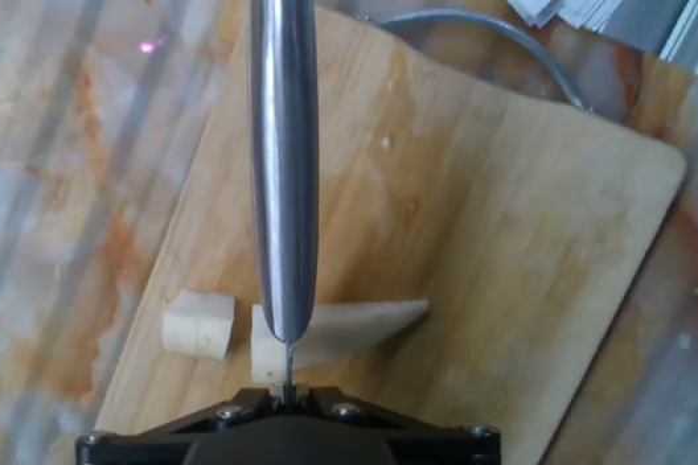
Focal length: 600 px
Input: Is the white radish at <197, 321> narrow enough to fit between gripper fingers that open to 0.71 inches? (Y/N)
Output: N.
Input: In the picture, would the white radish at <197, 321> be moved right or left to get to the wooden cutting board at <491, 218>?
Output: Right.
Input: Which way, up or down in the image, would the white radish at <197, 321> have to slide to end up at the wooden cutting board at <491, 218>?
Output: Up.
